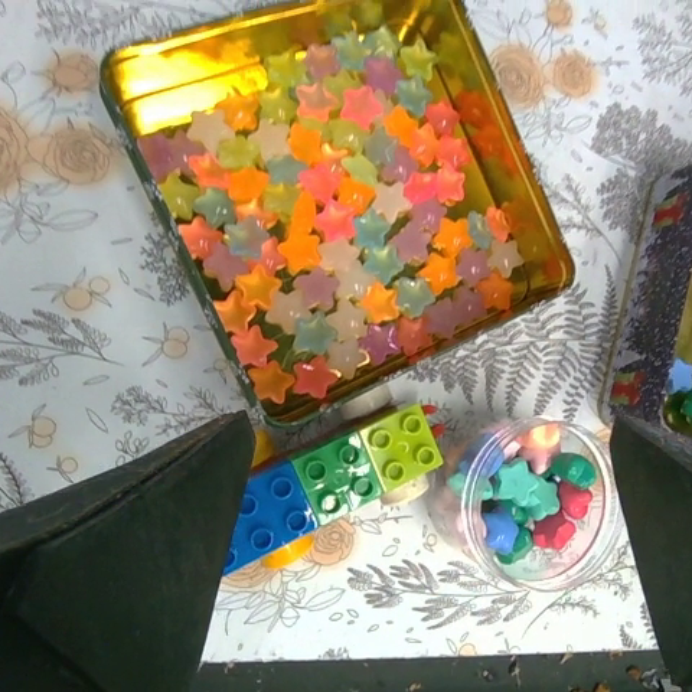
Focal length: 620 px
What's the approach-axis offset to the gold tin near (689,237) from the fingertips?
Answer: 190mm ahead.
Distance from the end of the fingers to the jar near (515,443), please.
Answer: Approximately 176mm.
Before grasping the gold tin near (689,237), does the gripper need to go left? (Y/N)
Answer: N
